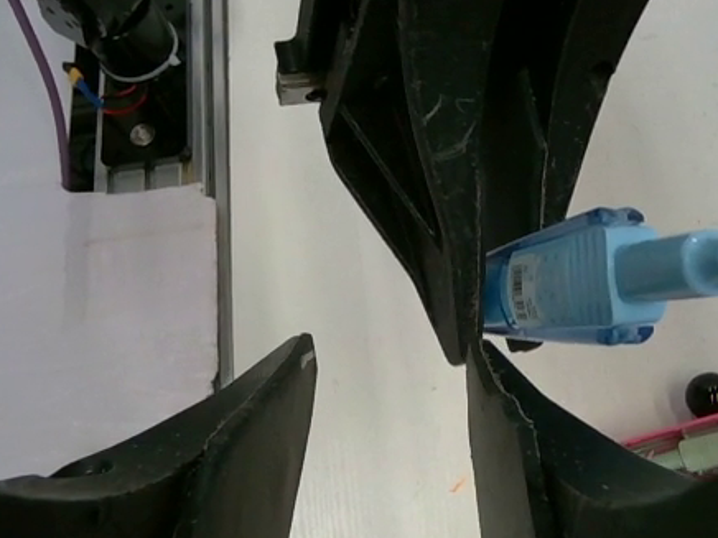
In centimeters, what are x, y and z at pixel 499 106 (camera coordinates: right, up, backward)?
(3.7, 4.3, -16.7)

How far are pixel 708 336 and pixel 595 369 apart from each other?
8.0 centimetres

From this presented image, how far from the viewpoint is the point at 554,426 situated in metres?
0.091

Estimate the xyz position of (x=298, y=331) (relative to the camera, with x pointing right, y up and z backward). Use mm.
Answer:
(-41, -43, -450)

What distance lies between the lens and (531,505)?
2.76 inches

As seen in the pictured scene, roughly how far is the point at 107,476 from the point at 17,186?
528mm

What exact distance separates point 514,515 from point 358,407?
1.150ft

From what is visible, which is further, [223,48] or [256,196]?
[223,48]

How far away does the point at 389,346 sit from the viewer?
43.7cm

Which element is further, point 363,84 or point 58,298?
point 58,298

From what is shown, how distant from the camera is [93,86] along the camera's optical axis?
0.544 meters

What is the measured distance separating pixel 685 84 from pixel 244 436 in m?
0.499

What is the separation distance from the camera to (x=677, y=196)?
0.446m

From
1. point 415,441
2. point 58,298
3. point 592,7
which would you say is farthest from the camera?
point 58,298

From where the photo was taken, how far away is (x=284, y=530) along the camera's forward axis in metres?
0.118

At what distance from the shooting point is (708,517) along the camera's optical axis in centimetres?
3.5

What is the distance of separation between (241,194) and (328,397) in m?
0.170

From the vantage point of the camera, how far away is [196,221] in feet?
1.620

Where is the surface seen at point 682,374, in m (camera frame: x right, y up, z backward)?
(0.211, -0.069, -0.401)

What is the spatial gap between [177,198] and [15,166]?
144 mm

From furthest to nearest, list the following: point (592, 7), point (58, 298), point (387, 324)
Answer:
point (58, 298) > point (387, 324) > point (592, 7)

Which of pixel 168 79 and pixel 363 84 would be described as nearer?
pixel 363 84

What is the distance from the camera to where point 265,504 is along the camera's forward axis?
103 mm
